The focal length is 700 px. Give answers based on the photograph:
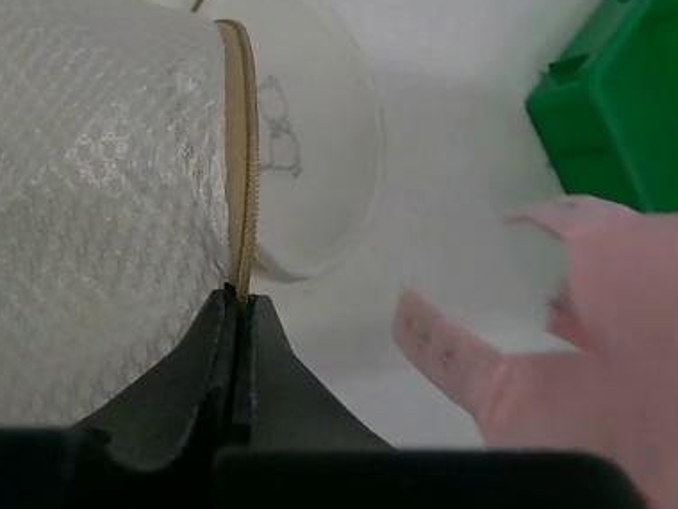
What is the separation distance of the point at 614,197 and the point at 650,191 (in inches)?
6.35

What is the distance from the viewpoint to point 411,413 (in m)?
0.44

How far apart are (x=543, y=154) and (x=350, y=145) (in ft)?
0.69

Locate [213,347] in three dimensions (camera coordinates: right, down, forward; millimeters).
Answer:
(-20, 14, 107)

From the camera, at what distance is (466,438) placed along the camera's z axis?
18.92 inches

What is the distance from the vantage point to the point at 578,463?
3.5cm

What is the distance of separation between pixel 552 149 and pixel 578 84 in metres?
0.07

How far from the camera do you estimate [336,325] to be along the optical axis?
0.40 m

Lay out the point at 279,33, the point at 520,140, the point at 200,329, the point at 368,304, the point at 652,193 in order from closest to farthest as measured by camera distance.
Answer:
the point at 200,329
the point at 279,33
the point at 368,304
the point at 520,140
the point at 652,193

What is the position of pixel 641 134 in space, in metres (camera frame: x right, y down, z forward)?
(0.282, -0.113, 0.677)

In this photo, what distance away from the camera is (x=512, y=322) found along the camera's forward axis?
522 millimetres

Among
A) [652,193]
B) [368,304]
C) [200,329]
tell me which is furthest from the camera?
[652,193]

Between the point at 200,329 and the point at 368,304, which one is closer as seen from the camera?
the point at 200,329

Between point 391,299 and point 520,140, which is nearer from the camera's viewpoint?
point 391,299

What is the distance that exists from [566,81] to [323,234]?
9.66 inches

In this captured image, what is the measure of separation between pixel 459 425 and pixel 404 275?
111mm

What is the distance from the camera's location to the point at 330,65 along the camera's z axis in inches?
16.05

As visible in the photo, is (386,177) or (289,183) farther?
(386,177)

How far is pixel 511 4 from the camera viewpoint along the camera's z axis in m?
0.54

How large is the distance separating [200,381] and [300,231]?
0.29m

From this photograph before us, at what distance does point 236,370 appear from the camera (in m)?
0.10

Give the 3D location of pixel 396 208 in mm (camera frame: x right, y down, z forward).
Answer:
(35, -29, 443)

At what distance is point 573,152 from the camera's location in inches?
21.42
